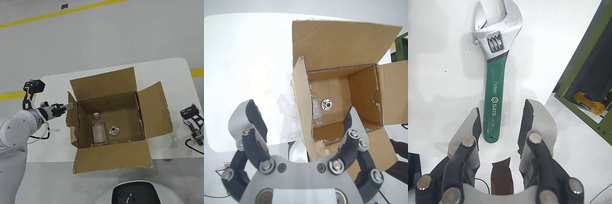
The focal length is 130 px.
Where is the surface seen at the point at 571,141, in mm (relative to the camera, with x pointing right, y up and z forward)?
(542, -352, 1132)

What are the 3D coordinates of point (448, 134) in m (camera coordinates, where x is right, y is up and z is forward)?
(-0.084, -0.045, 0.165)

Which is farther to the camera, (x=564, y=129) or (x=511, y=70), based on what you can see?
(x=564, y=129)

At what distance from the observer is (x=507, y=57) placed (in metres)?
0.134

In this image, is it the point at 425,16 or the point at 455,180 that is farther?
the point at 425,16

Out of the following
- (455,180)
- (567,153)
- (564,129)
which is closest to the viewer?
(455,180)

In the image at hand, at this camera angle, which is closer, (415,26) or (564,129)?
(415,26)

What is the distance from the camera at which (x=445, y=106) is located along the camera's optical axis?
0.481 feet

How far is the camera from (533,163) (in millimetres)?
74

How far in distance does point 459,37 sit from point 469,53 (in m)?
0.016

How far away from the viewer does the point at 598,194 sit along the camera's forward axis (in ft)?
5.650

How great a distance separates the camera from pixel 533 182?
0.217 ft

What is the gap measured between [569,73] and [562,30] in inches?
25.66

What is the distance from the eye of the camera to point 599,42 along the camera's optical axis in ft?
2.125

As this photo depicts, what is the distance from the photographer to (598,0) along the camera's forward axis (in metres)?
0.124

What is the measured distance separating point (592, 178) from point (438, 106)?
196.0cm

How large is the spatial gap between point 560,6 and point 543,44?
35 mm

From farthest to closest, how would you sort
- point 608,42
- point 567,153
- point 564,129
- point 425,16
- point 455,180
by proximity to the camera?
1. point 567,153
2. point 564,129
3. point 608,42
4. point 425,16
5. point 455,180

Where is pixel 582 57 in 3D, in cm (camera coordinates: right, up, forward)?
(36.4, 22.2, 67.3)

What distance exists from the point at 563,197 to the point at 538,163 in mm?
20

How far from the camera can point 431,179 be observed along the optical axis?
0.061 m

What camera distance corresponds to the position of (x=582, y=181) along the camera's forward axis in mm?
1468

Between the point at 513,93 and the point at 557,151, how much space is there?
3.869 ft
